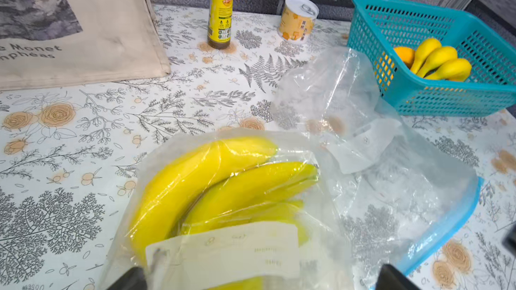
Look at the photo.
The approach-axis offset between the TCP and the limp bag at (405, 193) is 9.0 inches.
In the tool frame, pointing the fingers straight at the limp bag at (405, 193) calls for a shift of 8.9 inches right and 5.5 inches down.
